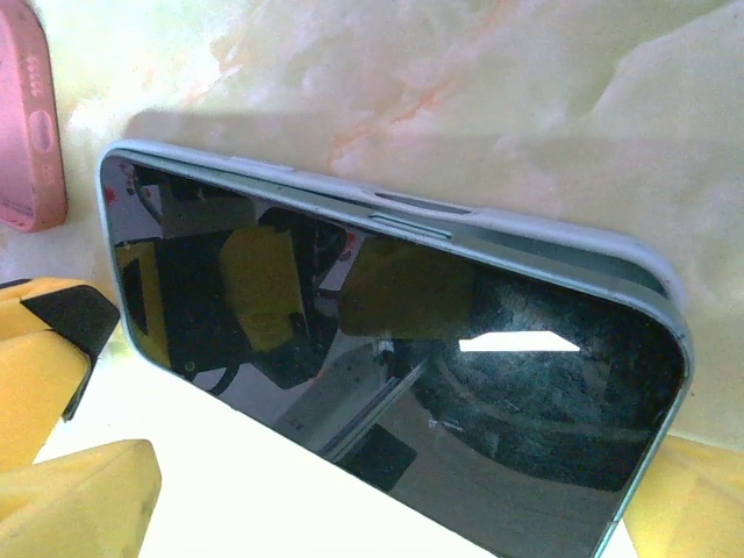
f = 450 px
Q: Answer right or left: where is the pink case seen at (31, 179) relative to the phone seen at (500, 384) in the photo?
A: Left.
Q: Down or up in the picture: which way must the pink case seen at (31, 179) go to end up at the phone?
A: Down.
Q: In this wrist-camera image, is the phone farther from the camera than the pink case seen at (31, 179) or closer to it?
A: Closer.
